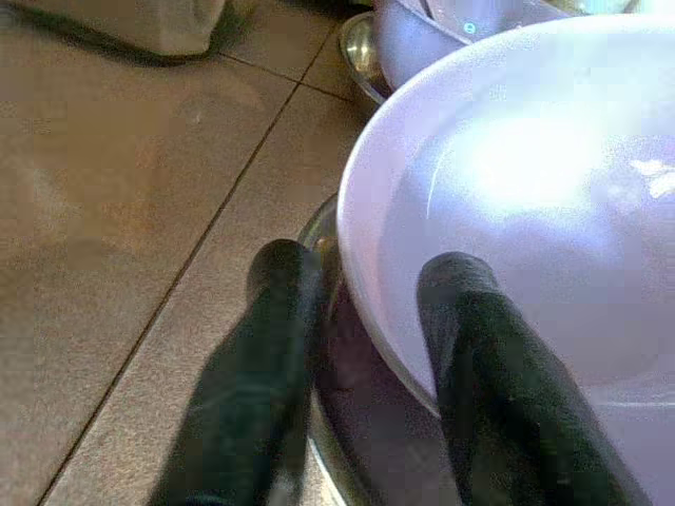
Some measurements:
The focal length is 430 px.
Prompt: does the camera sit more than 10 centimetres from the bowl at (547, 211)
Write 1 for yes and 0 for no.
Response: 1

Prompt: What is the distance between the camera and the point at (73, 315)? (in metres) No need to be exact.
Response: approximately 0.13 metres

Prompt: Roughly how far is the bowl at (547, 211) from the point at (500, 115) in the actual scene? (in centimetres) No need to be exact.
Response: approximately 4 centimetres

